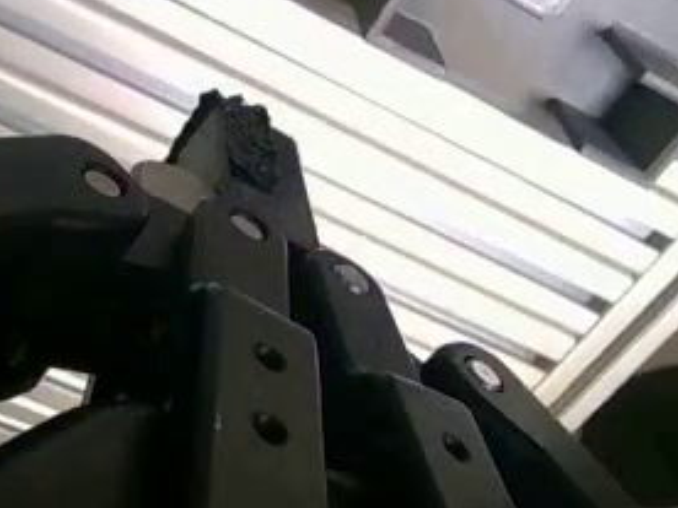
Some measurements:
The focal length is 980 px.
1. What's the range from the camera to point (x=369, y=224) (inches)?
Looks like 16.8 in.
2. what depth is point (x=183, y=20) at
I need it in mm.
Estimated at 362 mm.
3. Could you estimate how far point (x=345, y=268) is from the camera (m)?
About 0.126 m.
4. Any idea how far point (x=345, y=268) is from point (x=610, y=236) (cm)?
Close to 33.9 cm.
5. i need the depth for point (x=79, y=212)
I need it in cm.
Looks like 10.0 cm.
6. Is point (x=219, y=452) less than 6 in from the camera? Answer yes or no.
Yes
